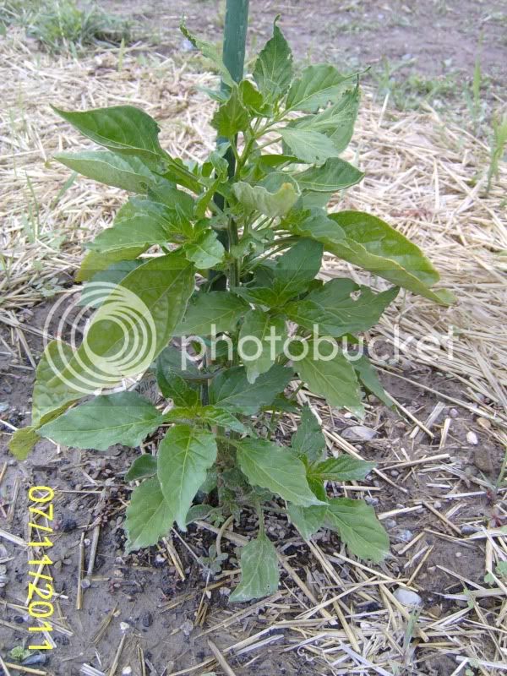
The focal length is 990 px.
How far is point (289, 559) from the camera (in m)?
0.852
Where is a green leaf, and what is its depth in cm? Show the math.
Pixel: (118, 337)
Edge pixels: (32, 418), (191, 266)
Apparent size = sqrt((191 - 32)^2 + (418 - 266)^2) = 220 px
Actual size ≈ 15.0 cm
Depth = focal length * actual size / apparent size = 990 * 15.0 / 220 = 67.5 cm
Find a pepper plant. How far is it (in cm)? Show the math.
Pixel: (230, 313)
Edge pixels: (234, 596), (276, 26)
Apparent size = sqrt((276 - 234)^2 + (596 - 26)^2) = 572 px
Actual size ≈ 40.9 cm
Depth = focal length * actual size / apparent size = 990 * 40.9 / 572 = 70.8 cm
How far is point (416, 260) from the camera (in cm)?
70.8
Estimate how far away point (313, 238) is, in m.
0.705
